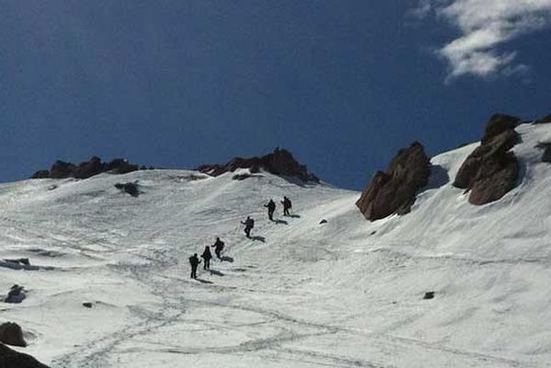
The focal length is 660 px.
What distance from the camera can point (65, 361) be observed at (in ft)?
53.4

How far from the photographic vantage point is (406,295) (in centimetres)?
2802

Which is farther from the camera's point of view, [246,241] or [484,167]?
[246,241]

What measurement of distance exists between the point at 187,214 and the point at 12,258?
25.2 meters

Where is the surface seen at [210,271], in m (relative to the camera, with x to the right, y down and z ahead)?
(-3.86, 5.23, 39.38)

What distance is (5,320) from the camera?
21.1 metres

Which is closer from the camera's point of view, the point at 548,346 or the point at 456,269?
the point at 548,346

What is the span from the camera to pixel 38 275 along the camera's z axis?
109ft

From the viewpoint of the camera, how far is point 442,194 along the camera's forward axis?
40125 mm

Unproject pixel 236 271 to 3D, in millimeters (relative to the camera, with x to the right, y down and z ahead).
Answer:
(-2306, 5181, 39000)

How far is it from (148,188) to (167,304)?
4984 cm

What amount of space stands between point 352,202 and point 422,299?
82.0 ft

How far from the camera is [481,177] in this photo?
37438 mm

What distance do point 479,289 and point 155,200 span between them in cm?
4934

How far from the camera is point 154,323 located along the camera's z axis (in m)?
23.5

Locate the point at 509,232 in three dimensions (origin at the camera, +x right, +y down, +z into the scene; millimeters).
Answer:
(10887, 2246, 30750)

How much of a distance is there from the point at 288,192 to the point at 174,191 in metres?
14.1

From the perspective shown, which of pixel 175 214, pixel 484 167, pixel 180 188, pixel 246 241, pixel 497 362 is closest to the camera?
pixel 497 362

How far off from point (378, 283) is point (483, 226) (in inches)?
246

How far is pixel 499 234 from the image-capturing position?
102ft

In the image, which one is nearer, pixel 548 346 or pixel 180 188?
pixel 548 346

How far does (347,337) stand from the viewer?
22.0 meters

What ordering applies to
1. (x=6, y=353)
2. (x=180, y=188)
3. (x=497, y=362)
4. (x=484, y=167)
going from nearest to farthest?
(x=6, y=353), (x=497, y=362), (x=484, y=167), (x=180, y=188)
